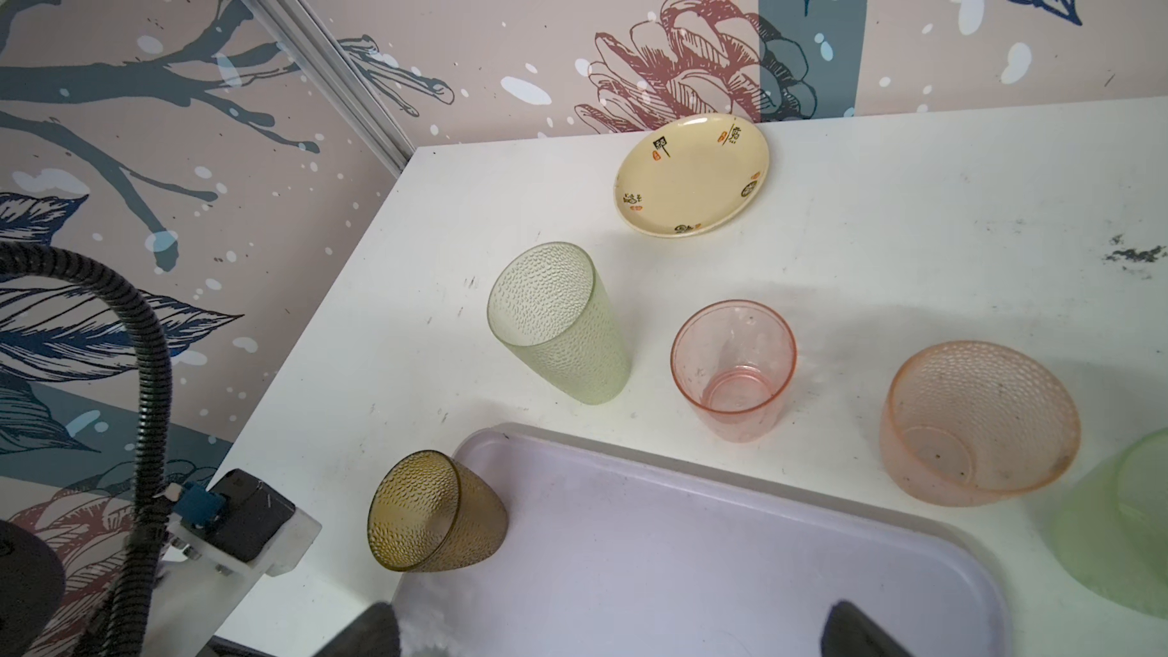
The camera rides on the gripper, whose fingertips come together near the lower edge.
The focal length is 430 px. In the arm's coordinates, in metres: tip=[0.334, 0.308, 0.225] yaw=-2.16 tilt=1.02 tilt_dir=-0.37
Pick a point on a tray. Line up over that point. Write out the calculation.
Tray: at (624, 643)
Spot straight below the gripper: (727, 638)
Offset right in the image ≈ -0.067 m
Offset up in the image ≈ -0.003 m
Image right, in the arm's axes = (cos(yaw), sin(yaw)) = (cos(-2.16), sin(-2.16)) = (-0.556, -0.831)
Image up, in the arm's axes = (-sin(yaw), cos(yaw)) = (0.831, -0.556)
Move = offset right · image right + offset up · image up = -0.067 · (-0.556, -0.831) + (-0.003) · (0.831, -0.556) = (0.035, 0.057) m
New position = tip + move = (0.334, 0.308) + (0.035, 0.057) = (0.369, 0.365) m
Length of the move = √(0.035² + 0.057²) = 0.067 m
Already lined up (within 0.02 m)? 0.067 ≥ 0.02, so no
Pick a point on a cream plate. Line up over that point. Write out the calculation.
Cream plate: at (692, 174)
Spot straight below the gripper: (727, 638)
Offset right in the image ≈ 0.015 m (measured in the arm's xy plane; from this camera angle, the point appears left of the landing spot)
Offset up in the image ≈ 0.385 m
Image right, in the arm's axes = (cos(yaw), sin(yaw)) = (cos(-2.16), sin(-2.16)) = (-0.556, -0.831)
Image up, in the arm's axes = (-sin(yaw), cos(yaw)) = (0.831, -0.556)
Move = offset right · image right + offset up · image up = 0.015 · (-0.556, -0.831) + 0.385 · (0.831, -0.556) = (0.312, -0.227) m
New position = tip + move = (0.334, 0.308) + (0.312, -0.227) = (0.646, 0.081) m
Length of the move = √(0.312² + (-0.227)²) = 0.386 m
Already lined up (within 0.02 m)? 0.386 ≥ 0.02, so no
